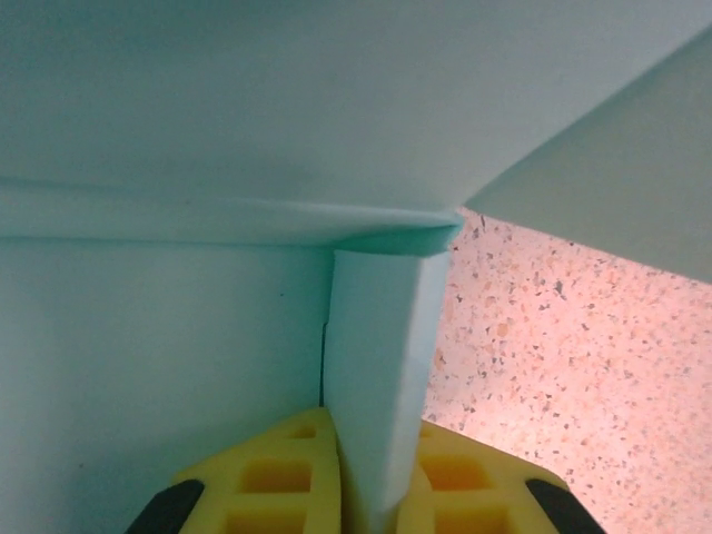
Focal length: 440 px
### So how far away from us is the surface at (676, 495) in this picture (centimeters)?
Roughly 18.8 cm.

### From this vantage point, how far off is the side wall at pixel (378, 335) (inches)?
Close to 2.5 in.

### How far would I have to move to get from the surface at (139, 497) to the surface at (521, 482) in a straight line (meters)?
roughly 0.066 m

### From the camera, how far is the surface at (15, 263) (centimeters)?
Its depth is about 6.6 cm.

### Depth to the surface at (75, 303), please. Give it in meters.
The depth is 0.070 m.

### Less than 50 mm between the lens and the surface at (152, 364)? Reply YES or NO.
NO

